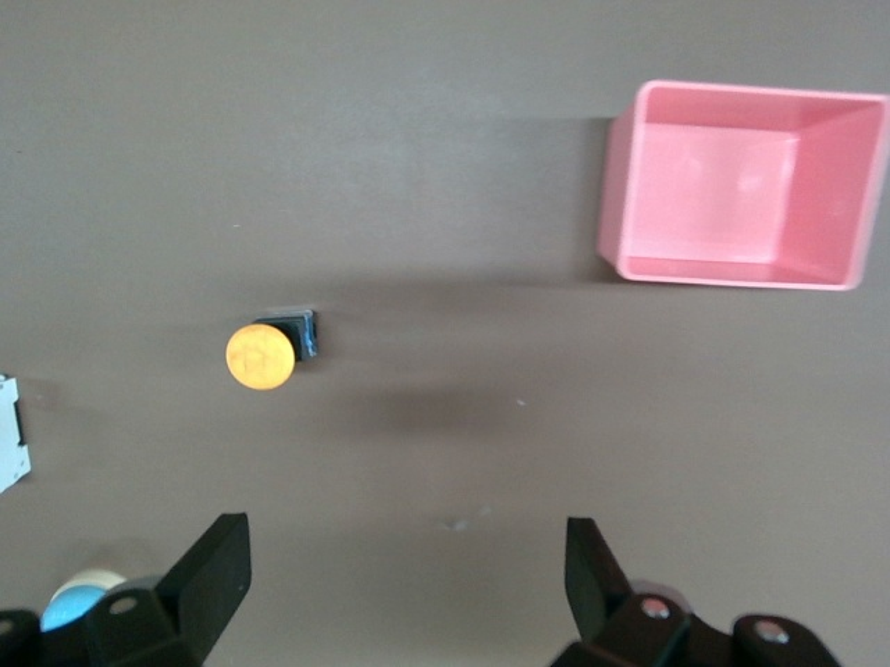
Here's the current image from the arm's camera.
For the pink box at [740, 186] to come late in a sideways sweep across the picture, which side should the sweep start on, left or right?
left

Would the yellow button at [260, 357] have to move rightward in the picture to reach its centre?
yes

